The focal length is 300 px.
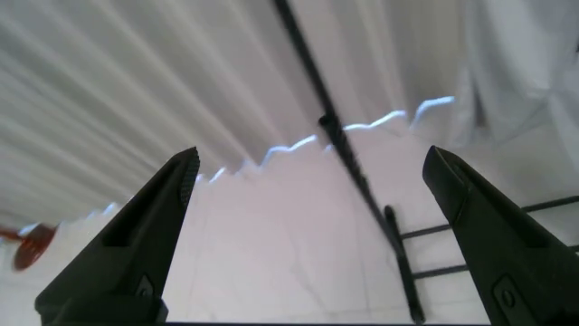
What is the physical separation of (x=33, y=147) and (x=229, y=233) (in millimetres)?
1117

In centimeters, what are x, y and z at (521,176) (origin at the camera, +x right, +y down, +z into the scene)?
(81.5, 4.1, 102.0)

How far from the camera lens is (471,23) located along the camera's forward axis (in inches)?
19.77

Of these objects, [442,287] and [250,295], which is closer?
[442,287]

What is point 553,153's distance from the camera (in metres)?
1.012

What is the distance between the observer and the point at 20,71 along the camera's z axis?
1140mm

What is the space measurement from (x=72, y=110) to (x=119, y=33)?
1.655 ft

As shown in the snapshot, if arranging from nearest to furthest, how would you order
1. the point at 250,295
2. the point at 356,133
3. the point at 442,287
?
the point at 442,287, the point at 250,295, the point at 356,133

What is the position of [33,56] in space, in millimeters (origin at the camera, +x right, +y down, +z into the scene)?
(-968, -409, 1094)

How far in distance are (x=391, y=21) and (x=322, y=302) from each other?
1039 mm

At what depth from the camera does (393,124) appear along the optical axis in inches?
55.30

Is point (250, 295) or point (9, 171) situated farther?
point (9, 171)

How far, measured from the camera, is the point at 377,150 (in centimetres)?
136.1

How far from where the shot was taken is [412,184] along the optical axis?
1191 millimetres

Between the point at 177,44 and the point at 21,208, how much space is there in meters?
1.879

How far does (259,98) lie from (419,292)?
3.213 ft

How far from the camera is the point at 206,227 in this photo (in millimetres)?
1555

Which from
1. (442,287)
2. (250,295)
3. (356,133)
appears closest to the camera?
(442,287)

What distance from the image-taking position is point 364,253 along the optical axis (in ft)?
3.668

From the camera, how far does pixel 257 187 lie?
1.565m

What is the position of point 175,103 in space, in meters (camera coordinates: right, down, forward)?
(-0.496, -0.266, 1.283)

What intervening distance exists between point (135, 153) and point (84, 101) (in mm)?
341
